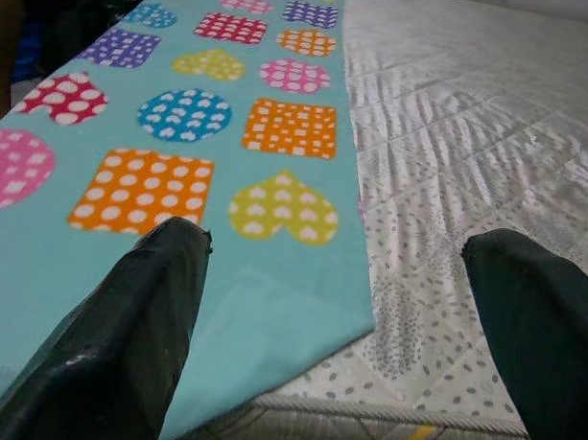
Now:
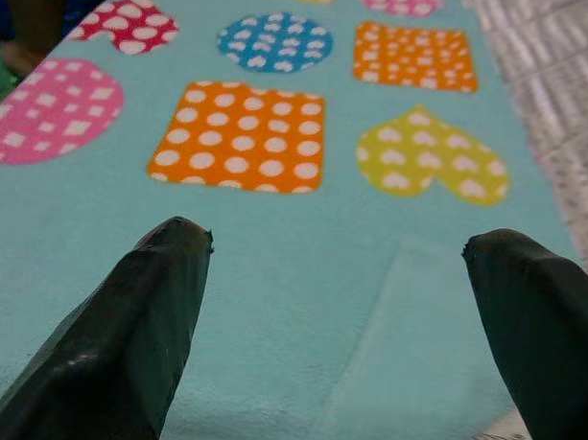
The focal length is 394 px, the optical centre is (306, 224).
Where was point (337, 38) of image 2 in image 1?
[235, 112]
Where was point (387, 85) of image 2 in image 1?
[265, 152]
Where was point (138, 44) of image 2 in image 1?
[72, 116]
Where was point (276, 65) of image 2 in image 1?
[182, 135]
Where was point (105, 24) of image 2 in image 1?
[44, 99]
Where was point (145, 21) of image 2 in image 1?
[79, 95]
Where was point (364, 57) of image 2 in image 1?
[254, 129]
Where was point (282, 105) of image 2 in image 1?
[180, 169]
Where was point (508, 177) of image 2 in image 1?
[337, 225]
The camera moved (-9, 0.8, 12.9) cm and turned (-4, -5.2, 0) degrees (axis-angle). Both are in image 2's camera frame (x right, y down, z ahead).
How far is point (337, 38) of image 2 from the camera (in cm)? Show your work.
Match in image 1: (235, 112)
Lens distortion: small
With the camera's turn undone = (235, 112) rotated by (4, 5.2, 0) degrees = (270, 83)
Shift in x = 270 - 337 = -67 px
Pixels from centre = 270 - 306 = -36 px
Depth = (focal length × move right - pixels from centre × move ahead) / shift = (394 × (-9) - (-36) × 12.9) / (-67) = (-3546 - (-464.4)) / (-67) = -3081.6 / (-67) = 46.0 cm
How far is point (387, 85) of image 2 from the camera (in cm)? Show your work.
Match in image 1: (265, 152)
Lens distortion: small
With the camera's turn undone = (265, 152) rotated by (4, 5.2, 0) degrees = (301, 124)
Shift in x = 301 - 387 = -86 px
Pixels from centre = 301 - 306 = -5 px
Depth = (focal length × move right - pixels from centre × move ahead) / shift = (394 × (-9) - (-5) × 12.9) / (-86) = (-3546 - (-64.5)) / (-86) = -3481.5 / (-86) = 40.5 cm
